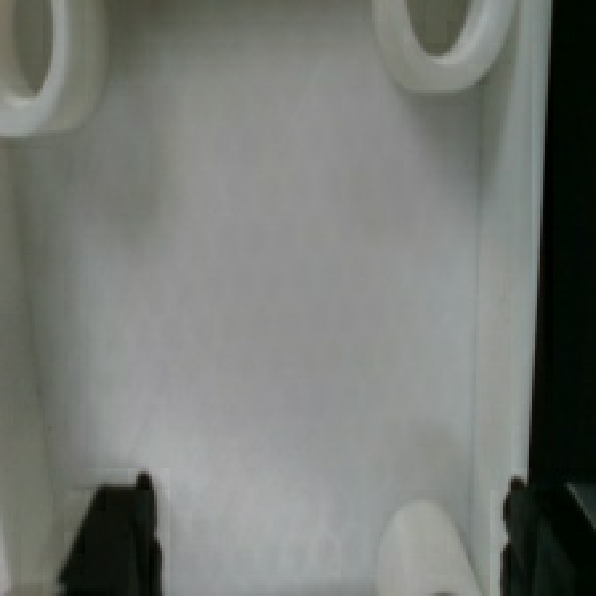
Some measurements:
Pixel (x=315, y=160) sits 5.4 inches from the camera.
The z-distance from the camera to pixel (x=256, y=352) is 5.7 inches.
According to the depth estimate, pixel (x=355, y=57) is 5.2 inches from the camera.
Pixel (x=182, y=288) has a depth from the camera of 5.6 inches.
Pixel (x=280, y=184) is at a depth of 5.4 inches.
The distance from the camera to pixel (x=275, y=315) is 5.6 inches.
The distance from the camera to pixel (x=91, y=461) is 5.9 inches.
